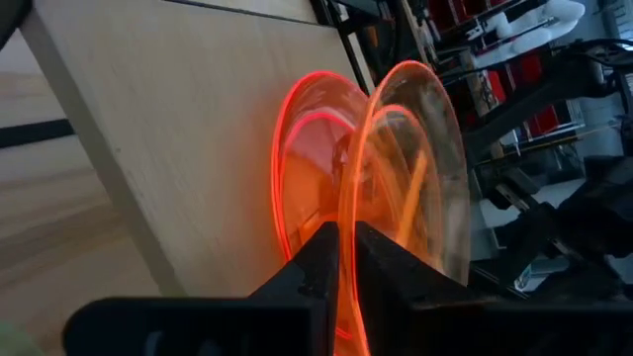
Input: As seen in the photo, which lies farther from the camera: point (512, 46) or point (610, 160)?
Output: point (512, 46)
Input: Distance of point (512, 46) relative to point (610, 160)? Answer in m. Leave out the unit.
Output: 1.992
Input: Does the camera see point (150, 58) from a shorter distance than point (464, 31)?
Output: yes
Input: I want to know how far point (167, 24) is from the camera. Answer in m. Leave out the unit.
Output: 0.108
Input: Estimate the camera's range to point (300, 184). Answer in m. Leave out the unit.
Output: 0.140
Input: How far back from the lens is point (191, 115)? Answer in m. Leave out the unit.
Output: 0.107
